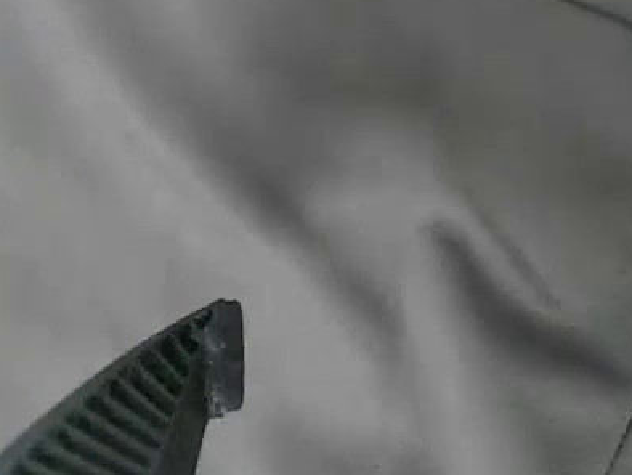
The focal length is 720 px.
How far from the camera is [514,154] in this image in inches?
6.01

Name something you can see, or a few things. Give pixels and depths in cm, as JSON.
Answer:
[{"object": "olive shirt", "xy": [376, 143], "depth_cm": 15.5}]

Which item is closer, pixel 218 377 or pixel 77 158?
pixel 218 377

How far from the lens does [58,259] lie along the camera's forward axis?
172mm

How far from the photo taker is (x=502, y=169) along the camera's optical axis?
0.154m

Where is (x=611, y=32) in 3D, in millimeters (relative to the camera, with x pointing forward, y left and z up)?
(144, -59, 41)

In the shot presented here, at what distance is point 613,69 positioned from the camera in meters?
0.146

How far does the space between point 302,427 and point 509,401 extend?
5.0cm

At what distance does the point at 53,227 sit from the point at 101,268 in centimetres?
1.5

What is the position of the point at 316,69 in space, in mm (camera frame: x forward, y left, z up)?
(152, 0, 36)

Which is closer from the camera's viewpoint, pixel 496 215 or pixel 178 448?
pixel 178 448

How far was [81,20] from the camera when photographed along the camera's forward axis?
6.08 inches

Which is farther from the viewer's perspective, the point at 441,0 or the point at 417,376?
the point at 417,376

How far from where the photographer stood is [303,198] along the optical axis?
161 mm

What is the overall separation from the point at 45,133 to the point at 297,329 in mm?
73

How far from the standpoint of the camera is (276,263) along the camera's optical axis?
164 millimetres

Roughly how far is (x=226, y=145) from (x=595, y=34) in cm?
7.9

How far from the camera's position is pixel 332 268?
0.164 metres
